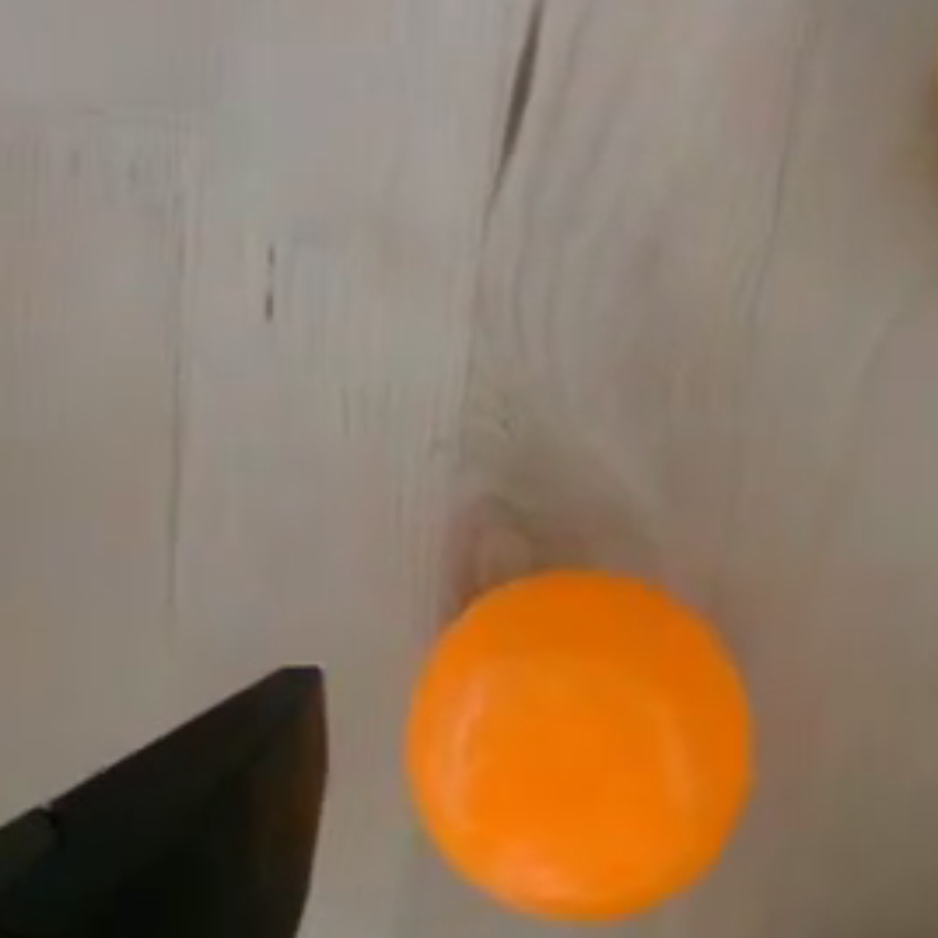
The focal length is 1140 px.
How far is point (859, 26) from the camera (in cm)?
17.4
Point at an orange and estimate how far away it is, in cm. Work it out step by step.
Pixel: (579, 750)
Edges: (579, 572), (579, 918)
Apparent size = 918 − 572 = 346 px
True size ≈ 5.0 cm
Distance from the camera = focal length × true size / apparent size = 1140 × 5.0 / 346 = 16.5 cm
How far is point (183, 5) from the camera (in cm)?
17.9
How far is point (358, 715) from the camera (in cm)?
20.0
